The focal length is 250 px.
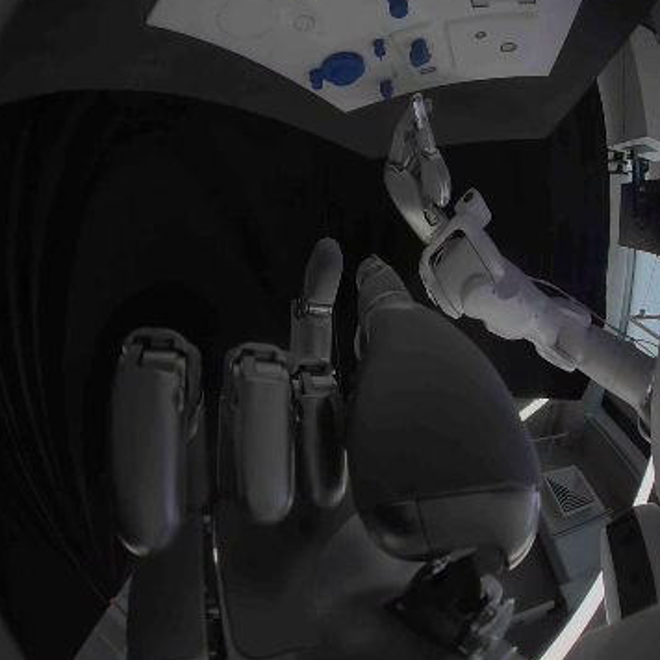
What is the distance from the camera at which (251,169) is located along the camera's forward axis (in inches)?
15.99

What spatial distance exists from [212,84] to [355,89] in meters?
0.233

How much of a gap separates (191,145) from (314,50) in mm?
210

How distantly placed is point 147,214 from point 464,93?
565 millimetres

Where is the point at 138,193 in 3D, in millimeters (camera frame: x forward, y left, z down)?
(263, 264, -148)

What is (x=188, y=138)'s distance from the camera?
29.9cm

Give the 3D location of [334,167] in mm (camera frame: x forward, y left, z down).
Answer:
(620, -11, -352)

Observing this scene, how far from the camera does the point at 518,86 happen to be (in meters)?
0.282

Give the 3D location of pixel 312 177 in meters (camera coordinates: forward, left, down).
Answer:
(0.552, 0.044, -0.293)

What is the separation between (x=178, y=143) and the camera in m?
0.290

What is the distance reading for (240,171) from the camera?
387 millimetres

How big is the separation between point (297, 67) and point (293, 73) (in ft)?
0.041

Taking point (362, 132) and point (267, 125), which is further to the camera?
point (362, 132)

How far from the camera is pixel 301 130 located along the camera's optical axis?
0.498 meters

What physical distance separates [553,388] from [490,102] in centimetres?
142.4

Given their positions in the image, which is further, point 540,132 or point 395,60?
point 540,132

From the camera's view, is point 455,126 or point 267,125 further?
point 455,126

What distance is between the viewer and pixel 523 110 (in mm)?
359

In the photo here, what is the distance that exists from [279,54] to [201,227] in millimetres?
232

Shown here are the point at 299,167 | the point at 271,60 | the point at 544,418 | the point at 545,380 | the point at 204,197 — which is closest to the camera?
the point at 271,60

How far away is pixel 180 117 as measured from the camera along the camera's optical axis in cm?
28.1

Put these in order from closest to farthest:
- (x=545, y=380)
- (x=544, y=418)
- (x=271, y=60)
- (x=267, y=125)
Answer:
(x=271, y=60)
(x=267, y=125)
(x=545, y=380)
(x=544, y=418)

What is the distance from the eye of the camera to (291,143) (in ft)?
1.581
